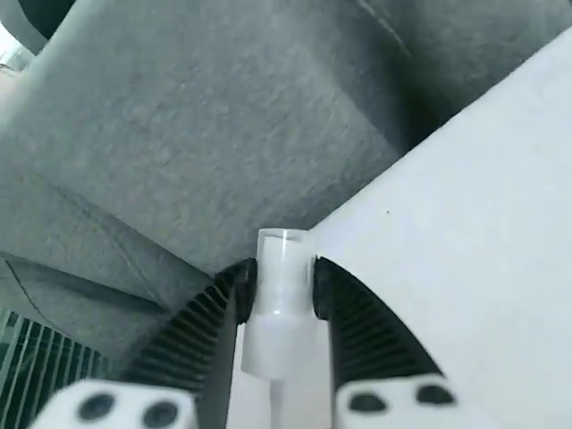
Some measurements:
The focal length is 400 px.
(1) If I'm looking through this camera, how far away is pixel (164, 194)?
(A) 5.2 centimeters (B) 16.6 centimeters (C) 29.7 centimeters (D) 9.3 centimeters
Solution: (C) 29.7 centimeters
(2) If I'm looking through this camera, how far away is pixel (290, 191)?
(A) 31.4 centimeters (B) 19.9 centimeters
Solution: (A) 31.4 centimeters
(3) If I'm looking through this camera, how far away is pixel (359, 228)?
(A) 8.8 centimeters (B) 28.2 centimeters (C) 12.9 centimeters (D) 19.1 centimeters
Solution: (B) 28.2 centimeters
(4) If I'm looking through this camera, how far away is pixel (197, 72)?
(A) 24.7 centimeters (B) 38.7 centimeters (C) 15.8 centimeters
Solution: (A) 24.7 centimeters
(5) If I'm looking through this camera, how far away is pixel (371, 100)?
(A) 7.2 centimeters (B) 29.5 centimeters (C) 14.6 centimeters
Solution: (B) 29.5 centimeters
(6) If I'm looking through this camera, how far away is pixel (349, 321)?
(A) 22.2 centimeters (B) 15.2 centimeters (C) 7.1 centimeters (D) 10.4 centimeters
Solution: (D) 10.4 centimeters
